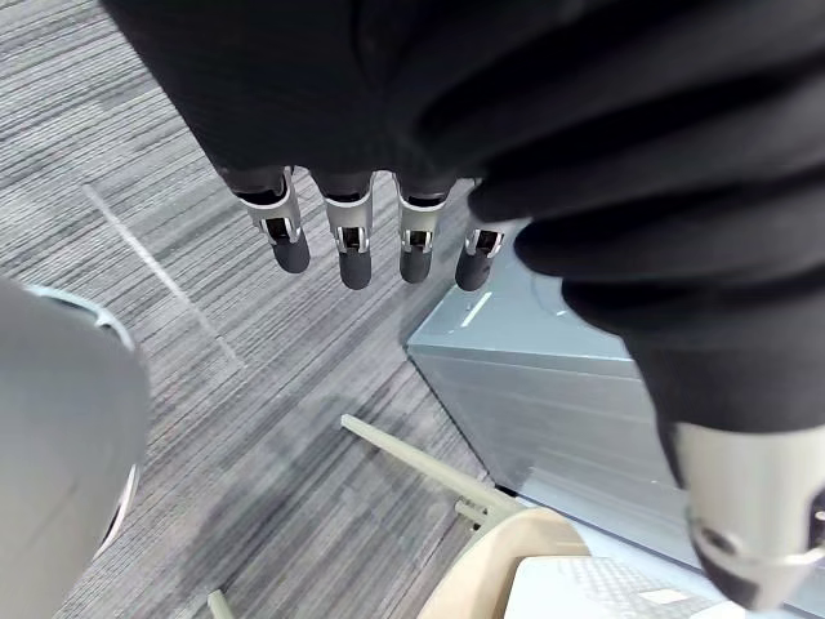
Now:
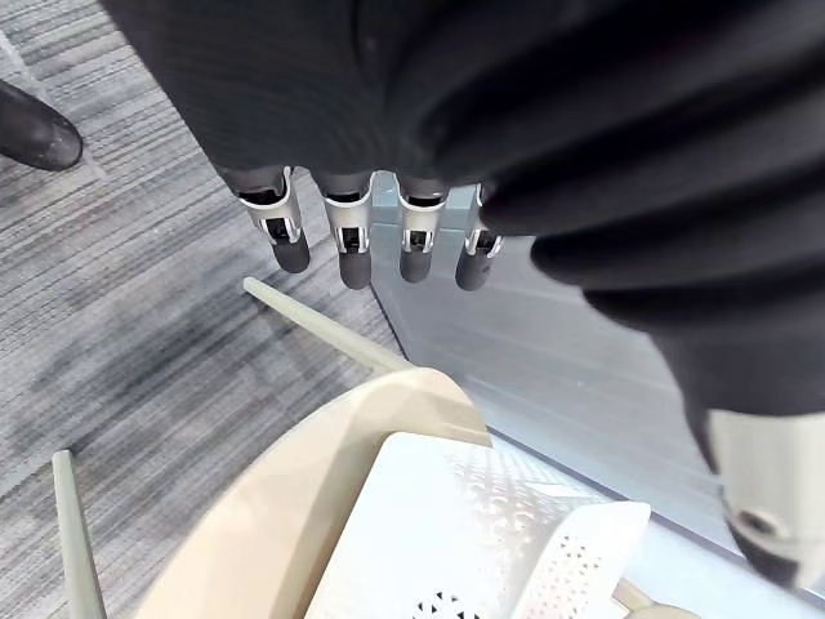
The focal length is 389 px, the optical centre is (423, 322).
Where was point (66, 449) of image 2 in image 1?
[218, 589]
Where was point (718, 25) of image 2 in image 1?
on the gripper
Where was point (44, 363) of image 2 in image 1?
[203, 517]
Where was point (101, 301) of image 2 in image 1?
[242, 459]
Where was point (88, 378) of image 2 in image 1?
[233, 524]
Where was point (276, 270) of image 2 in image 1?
[363, 403]
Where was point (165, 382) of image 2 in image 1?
[288, 516]
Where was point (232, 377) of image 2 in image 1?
[336, 501]
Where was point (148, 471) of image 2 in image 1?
[278, 598]
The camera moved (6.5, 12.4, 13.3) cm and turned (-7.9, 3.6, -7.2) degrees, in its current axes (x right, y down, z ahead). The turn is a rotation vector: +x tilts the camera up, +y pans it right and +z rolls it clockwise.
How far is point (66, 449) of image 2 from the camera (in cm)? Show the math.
In image 1: (218, 589)
Lens distortion: small
Without the rotation = (218, 589) rotated by (7.9, -3.6, 7.2) degrees = (175, 497)
Parallax in x = 175 - 66 = 109 px
Pixels from centre = 175 - 423 = -248 px
Depth = (focal length * move right - pixels from centre * move ahead) / parallax = (389 * 6.5 - (-248) * 13.3) / 109 = (2528.5 - (-3298.4)) / 109 = 5826.9 / 109 = 53.5 cm
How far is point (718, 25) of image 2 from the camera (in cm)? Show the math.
In image 1: it moves with the camera, so can't triangulate
Depth: about 4.1 cm
